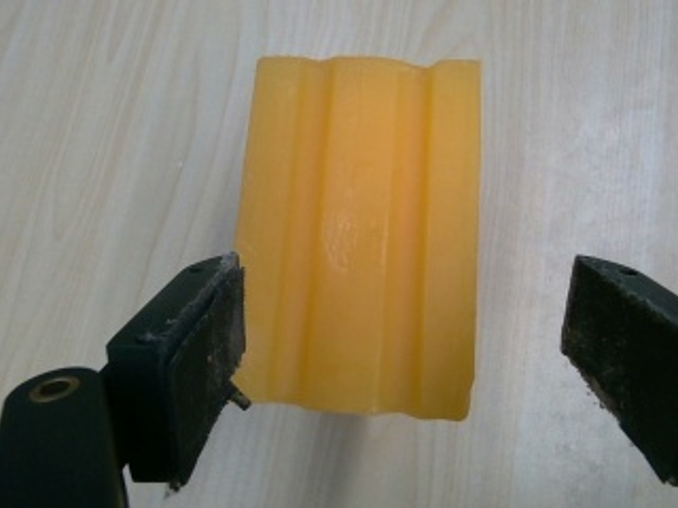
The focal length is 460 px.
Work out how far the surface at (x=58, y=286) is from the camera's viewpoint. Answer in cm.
23.1 centimetres or so.
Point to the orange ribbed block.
(x=359, y=231)
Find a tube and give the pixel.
I'd need a view that shows the tube, and this one doesn't.
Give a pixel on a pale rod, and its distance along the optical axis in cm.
I'd need a view that shows the pale rod, and this one doesn't.
